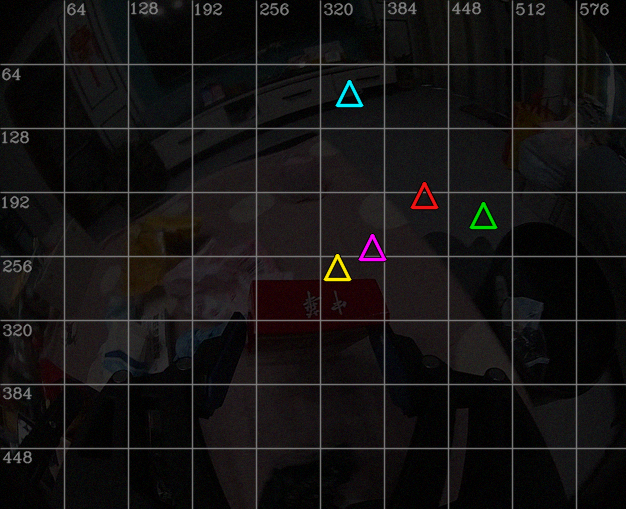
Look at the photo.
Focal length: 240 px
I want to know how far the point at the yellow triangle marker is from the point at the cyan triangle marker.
1.902 m

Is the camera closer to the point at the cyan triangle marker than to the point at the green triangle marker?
no

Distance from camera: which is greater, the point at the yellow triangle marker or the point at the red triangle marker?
the point at the red triangle marker

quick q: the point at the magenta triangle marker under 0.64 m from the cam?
yes

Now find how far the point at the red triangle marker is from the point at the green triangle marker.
0.260 m

